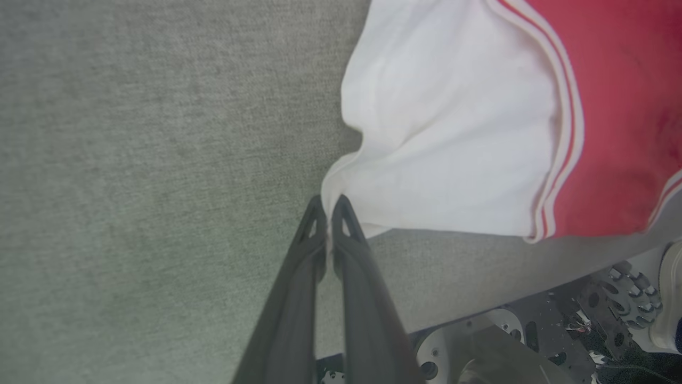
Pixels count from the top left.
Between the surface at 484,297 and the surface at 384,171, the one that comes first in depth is the surface at 384,171.
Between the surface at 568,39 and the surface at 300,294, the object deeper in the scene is the surface at 568,39.
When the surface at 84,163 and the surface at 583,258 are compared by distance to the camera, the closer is the surface at 84,163.
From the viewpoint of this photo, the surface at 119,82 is 91 millimeters away.
